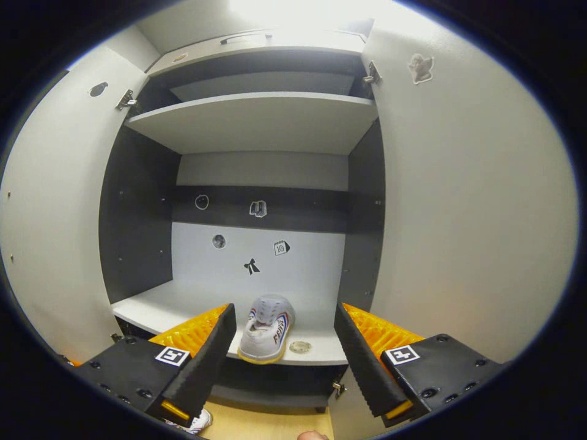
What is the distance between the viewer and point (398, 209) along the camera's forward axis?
0.630ft

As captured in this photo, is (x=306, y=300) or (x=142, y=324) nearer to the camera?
(x=142, y=324)

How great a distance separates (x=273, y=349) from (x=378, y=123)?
42.7 cm

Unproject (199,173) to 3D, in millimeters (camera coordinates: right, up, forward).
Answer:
(-264, 152, 495)

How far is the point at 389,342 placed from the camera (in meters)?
0.079

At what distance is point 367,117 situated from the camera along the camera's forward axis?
0.277 meters

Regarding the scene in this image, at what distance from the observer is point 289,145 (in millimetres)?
450

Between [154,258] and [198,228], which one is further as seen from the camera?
[198,228]

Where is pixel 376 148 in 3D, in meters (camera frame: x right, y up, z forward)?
(0.138, 0.133, 0.282)

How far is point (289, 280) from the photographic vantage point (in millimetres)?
493

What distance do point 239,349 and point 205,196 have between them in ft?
1.421

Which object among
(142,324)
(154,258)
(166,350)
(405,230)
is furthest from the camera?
(154,258)

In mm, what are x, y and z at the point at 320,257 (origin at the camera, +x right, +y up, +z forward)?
(69, -110, 494)

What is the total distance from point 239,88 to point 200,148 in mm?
215

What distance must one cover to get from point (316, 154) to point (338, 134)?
0.128 m

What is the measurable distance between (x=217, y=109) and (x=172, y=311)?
0.462 m

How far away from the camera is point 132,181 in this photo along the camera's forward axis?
0.314 meters

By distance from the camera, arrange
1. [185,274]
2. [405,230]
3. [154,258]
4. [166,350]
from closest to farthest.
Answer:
[166,350]
[405,230]
[154,258]
[185,274]

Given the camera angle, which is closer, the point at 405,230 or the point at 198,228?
the point at 405,230

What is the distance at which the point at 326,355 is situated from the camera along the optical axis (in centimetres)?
24.5

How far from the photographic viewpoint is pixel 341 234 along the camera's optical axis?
1.618 ft

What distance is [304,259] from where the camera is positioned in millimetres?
494

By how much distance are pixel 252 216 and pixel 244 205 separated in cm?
4.1
